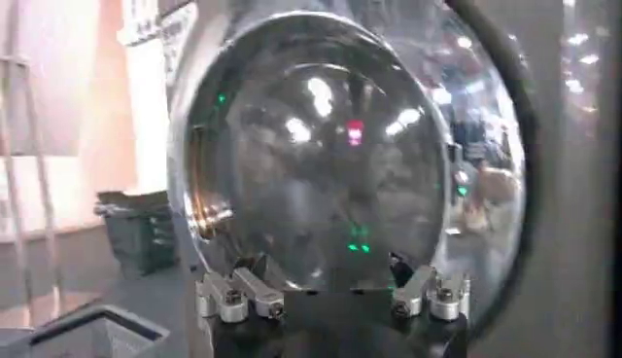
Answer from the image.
Please report the distance between the lens and point (272,87).
(A) 10.5 inches (B) 18.6 inches
-> B
How much distance separates the camera from point (200,106)?
(A) 33.0 inches (B) 12.9 inches (C) 20.6 inches (D) 8.1 inches
-> C
Less than 10 inches between the lens and point (328,127)?
(A) No (B) Yes
-> A
Could you estimate how far point (229,148) is from the camera?
(A) 20.8 inches (B) 30.4 inches
-> A
What distance is point (203,83) from the camera at?
(A) 12.3 inches (B) 20.0 inches
-> B
How far back from the lens is point (212,194)?
(A) 3.0 inches (B) 5.8 inches (C) 21.6 inches (D) 11.2 inches
-> C
Can you tell if point (238,213) is more than 33 inches away from the camera?
(A) Yes (B) No
-> B
Using depth, how far is point (212,194) from point (229,148)?
(A) 7.3 inches (B) 3.4 inches
-> B
